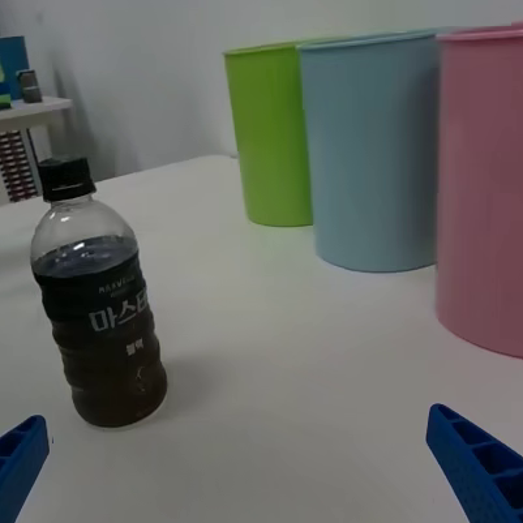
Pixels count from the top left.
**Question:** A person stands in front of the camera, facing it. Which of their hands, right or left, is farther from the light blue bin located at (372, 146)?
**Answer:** right

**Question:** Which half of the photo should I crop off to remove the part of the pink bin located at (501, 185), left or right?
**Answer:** right

